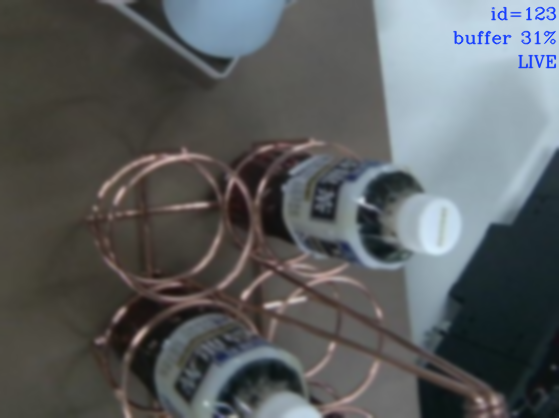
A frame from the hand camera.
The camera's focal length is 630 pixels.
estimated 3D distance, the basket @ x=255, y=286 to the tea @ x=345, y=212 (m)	0.171
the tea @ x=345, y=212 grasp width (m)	0.057
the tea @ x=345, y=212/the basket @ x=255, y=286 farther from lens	basket
